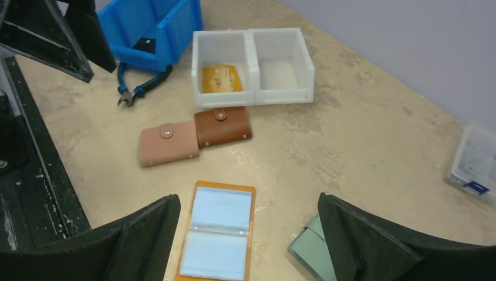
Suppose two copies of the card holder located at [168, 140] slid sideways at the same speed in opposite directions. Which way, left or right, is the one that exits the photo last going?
Right.
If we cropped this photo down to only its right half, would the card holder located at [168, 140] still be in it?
No.
